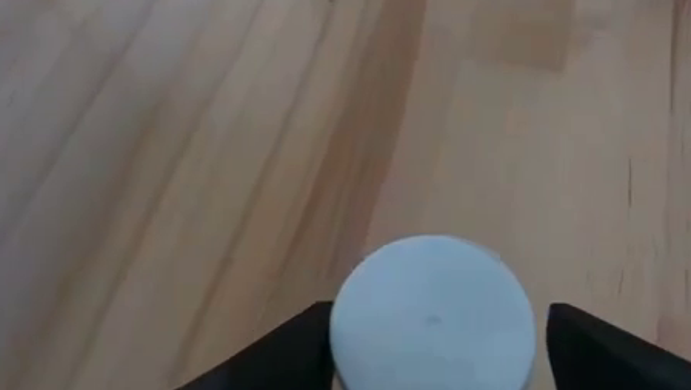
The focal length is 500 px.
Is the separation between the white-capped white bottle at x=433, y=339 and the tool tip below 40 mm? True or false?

True.

